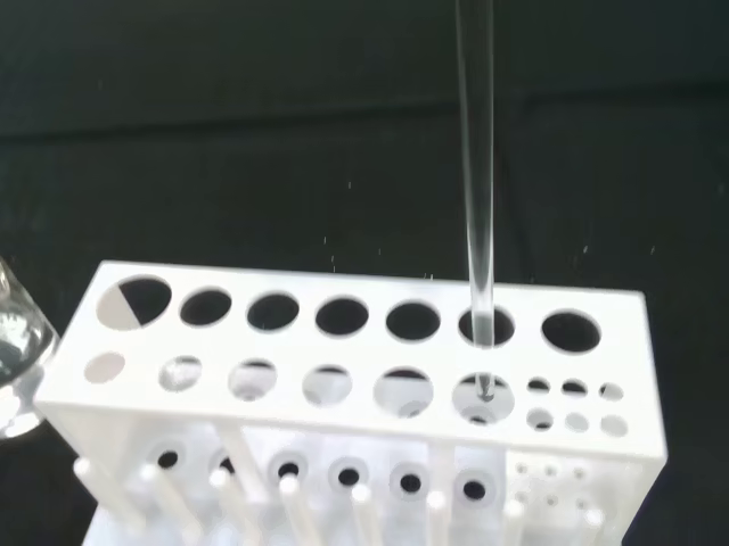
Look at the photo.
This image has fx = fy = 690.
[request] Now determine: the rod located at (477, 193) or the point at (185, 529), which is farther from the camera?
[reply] The rod located at (477, 193)
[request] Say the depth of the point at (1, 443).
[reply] ~35.5 cm
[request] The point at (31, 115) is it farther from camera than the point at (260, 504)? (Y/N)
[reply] Y
